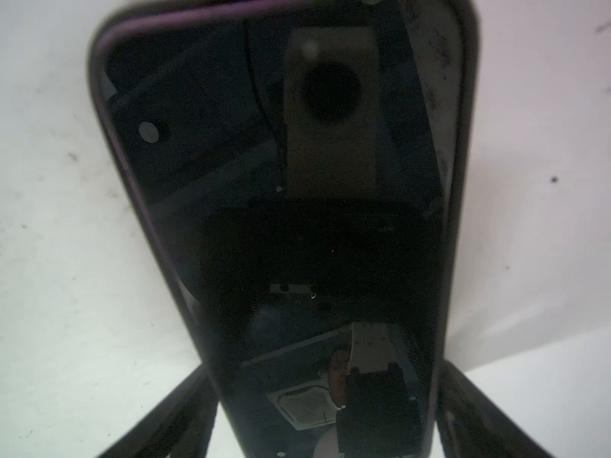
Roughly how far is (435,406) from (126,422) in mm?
128

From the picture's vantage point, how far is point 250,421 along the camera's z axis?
0.100 metres

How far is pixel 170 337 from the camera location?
95 millimetres

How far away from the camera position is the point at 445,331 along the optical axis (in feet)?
0.260

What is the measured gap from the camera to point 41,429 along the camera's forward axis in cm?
12.3

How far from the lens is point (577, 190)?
0.204ft

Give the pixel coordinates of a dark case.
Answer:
(309,199)

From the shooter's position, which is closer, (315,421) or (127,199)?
(127,199)

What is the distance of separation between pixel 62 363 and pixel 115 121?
0.306ft

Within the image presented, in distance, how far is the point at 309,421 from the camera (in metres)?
0.098

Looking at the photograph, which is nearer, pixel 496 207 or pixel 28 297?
pixel 496 207

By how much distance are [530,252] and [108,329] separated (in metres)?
0.138

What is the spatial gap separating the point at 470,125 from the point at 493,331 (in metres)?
0.067

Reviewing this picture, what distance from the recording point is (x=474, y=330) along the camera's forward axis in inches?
3.33

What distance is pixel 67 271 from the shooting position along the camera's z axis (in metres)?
0.085

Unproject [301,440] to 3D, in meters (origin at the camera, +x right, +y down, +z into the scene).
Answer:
(-0.001, 0.078, 0.102)

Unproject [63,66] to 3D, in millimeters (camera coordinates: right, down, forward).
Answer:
(-53, -34, 61)

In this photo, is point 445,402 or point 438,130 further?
point 445,402
